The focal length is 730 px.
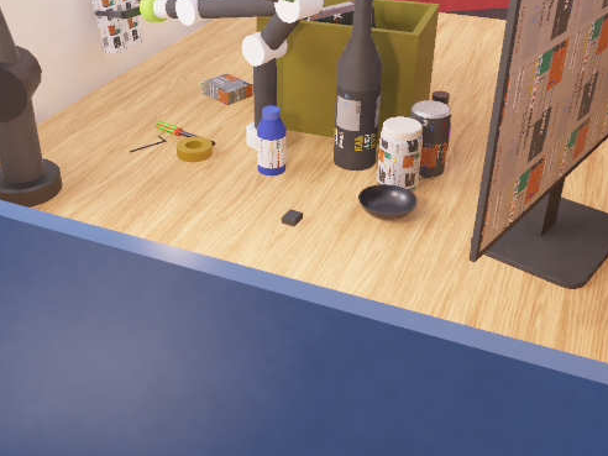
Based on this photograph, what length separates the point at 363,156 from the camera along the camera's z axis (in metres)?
1.285

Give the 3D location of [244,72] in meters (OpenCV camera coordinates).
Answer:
(-0.140, -0.363, 1.685)

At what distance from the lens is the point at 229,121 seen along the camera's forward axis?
146.0 centimetres

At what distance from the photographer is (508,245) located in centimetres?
109.7

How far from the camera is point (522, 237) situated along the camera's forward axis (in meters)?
1.114

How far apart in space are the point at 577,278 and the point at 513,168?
0.788 feet

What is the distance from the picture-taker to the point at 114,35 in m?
1.508

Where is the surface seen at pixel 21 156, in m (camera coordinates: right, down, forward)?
(-0.452, -0.114, 1.148)

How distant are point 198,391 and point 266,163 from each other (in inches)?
26.70

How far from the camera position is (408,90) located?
1.306 metres

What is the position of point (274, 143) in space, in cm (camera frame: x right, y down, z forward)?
(-5.0, -14.4, 124.4)

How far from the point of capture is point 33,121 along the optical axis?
45.16 inches

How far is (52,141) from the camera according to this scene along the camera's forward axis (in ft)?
4.511

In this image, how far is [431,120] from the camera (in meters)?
1.212

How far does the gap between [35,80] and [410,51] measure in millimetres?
629
